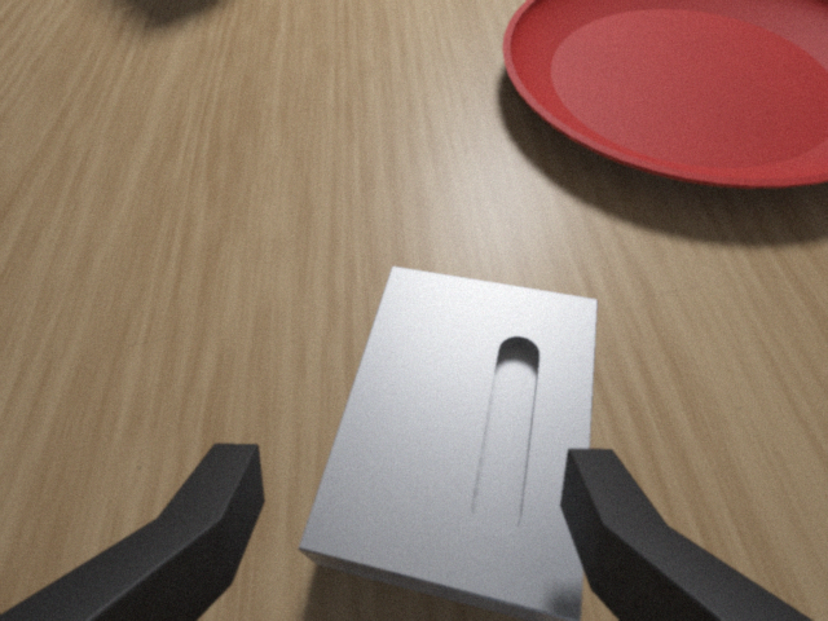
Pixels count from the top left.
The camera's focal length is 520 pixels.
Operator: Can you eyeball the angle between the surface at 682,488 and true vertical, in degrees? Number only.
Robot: 90
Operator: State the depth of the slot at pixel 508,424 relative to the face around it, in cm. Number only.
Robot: 0.6
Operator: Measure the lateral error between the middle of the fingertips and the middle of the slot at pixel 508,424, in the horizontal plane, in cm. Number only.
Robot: 3.2
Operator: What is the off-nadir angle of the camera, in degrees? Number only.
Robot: 34
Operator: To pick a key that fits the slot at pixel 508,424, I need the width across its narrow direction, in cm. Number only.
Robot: 1.3
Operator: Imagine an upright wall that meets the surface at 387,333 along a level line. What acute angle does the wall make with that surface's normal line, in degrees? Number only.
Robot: 0
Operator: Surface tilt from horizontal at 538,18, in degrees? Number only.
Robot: 33
